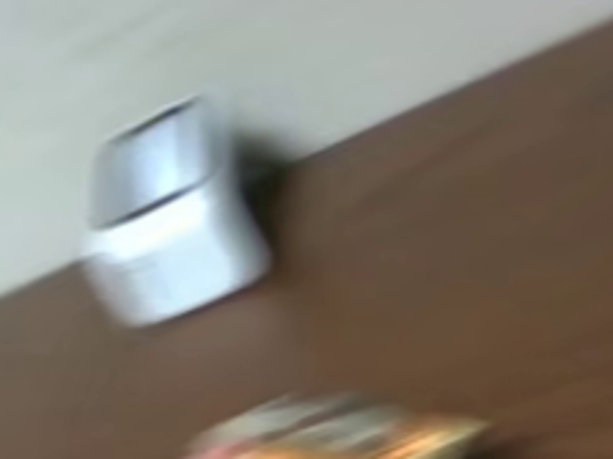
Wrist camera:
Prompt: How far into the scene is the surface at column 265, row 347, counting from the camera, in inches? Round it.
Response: 18 in

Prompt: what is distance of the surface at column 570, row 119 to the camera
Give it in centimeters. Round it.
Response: 48 cm

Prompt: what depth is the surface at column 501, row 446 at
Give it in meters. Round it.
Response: 0.32 m

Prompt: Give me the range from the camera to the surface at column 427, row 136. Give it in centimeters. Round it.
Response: 54 cm

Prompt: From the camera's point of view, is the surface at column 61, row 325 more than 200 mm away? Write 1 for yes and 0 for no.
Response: 1

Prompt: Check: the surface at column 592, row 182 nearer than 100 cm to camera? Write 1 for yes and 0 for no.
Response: 1

